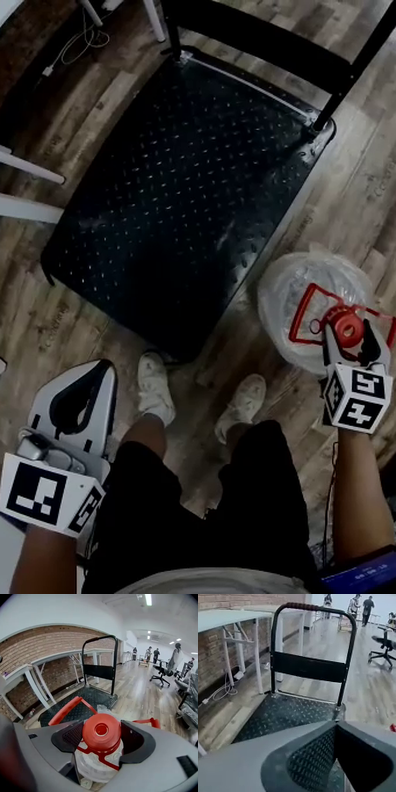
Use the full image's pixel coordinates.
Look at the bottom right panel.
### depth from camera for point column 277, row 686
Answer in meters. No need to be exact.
Roughly 1.44 meters.

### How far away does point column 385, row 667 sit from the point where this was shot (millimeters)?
Roughly 1824 millimeters.

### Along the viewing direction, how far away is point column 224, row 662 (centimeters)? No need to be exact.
Roughly 136 centimeters.

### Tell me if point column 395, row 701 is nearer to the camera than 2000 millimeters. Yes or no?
Yes.

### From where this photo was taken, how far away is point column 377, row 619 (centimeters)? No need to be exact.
Roughly 361 centimeters.

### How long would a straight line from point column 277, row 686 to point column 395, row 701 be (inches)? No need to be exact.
Roughly 51 inches.

